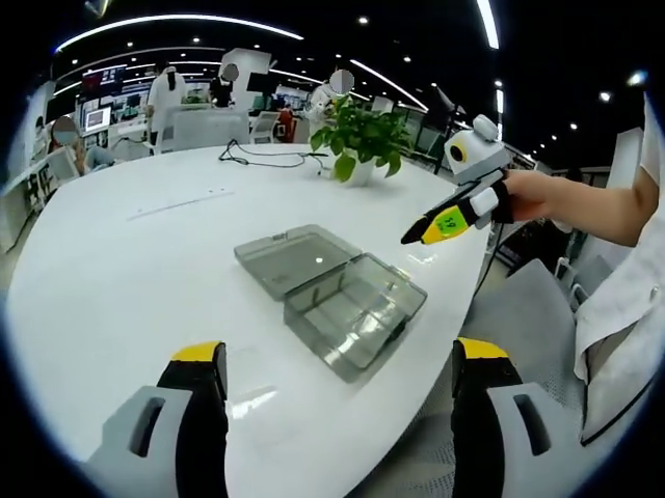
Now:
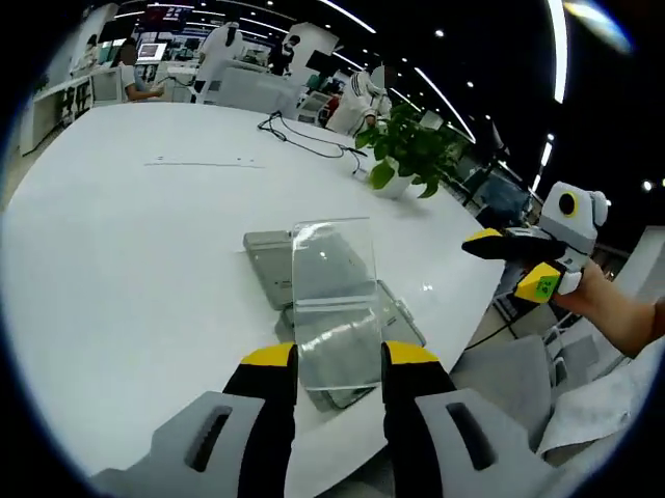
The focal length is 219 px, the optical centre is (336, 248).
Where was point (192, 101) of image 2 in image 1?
[151, 154]
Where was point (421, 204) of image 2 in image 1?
[390, 183]
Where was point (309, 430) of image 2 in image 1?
[341, 404]
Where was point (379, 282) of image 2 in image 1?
[366, 255]
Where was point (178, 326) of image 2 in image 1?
[195, 342]
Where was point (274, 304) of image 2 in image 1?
[276, 297]
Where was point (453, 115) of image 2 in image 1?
[401, 93]
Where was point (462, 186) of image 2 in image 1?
[428, 156]
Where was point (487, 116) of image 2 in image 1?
[433, 84]
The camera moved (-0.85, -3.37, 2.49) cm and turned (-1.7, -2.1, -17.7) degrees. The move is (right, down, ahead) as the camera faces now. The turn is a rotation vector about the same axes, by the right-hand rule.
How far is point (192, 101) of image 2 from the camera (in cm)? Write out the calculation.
In image 1: (151, 154)
Lens distortion: too large to triangulate
Depth: about 112.9 cm
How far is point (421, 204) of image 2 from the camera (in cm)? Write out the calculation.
In image 1: (390, 183)
Lens distortion: small
Corrected for the turn = (390, 183) rotated by (1.7, 2.1, 17.7) degrees = (418, 196)
Parallax in y = 196 - 204 = -8 px, too small to triangulate
Depth: about 89.4 cm
